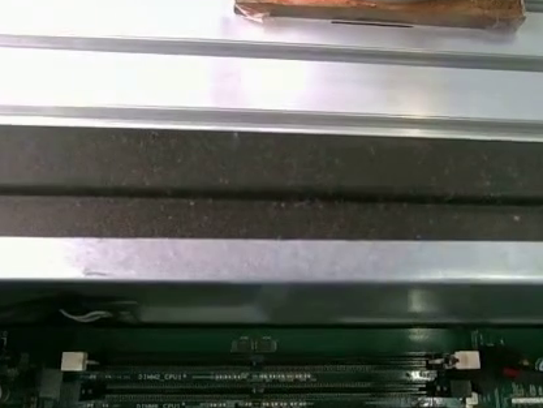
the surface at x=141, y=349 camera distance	19.7cm
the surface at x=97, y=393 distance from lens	18.8cm
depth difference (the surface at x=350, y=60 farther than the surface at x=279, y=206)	21.0cm
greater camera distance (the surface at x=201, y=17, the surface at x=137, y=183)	the surface at x=201, y=17
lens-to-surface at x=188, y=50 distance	26.8cm
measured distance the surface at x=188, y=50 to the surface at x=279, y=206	22.5cm
